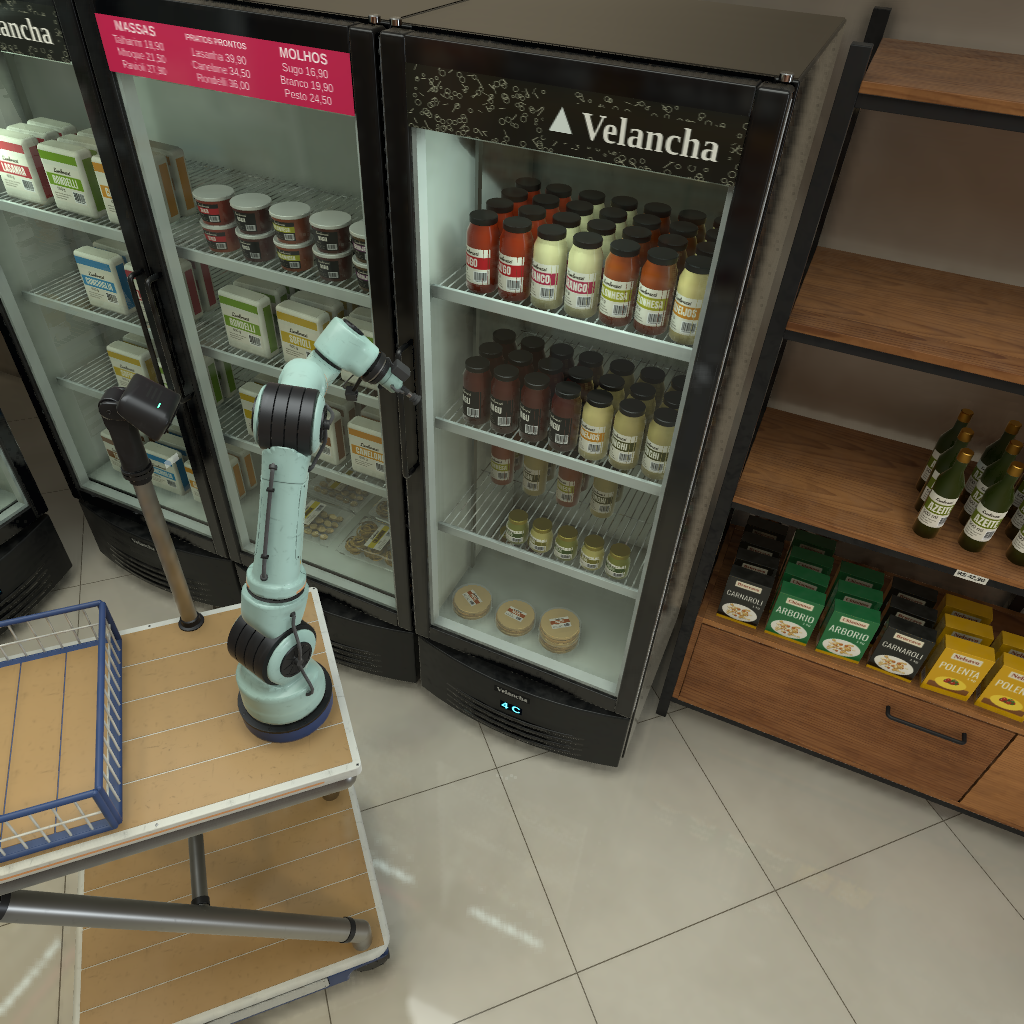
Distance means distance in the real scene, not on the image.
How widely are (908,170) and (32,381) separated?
2623mm

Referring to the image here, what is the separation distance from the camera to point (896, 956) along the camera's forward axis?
6.868ft

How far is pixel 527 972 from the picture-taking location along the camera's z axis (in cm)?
202.4

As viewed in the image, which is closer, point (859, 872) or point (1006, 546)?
point (1006, 546)

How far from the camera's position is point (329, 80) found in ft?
4.744

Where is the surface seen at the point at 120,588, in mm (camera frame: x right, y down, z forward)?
(-1507, 295, 2959)

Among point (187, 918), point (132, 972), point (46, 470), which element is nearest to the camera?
point (187, 918)

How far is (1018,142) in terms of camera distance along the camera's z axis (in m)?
1.714

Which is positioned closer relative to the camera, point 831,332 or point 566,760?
point 831,332

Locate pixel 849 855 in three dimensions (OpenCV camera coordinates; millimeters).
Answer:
(1009, 1027, 2298)

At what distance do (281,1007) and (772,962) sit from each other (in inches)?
50.78

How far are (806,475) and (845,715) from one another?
0.758m

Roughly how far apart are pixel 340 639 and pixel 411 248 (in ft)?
4.739

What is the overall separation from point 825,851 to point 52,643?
267.9 centimetres

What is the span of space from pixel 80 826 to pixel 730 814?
182.5 cm

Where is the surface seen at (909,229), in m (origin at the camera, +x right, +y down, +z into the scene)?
(0.985, -0.700, 1.904)

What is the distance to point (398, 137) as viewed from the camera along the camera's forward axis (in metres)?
1.456

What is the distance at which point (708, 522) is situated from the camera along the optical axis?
8.874 ft

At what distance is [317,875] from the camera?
205.0 cm

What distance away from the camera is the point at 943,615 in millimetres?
2143

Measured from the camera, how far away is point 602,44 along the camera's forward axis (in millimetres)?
1313

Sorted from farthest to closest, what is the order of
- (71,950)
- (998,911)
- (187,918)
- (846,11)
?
1. (998,911)
2. (71,950)
3. (846,11)
4. (187,918)

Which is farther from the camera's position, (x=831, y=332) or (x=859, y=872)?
(x=859, y=872)
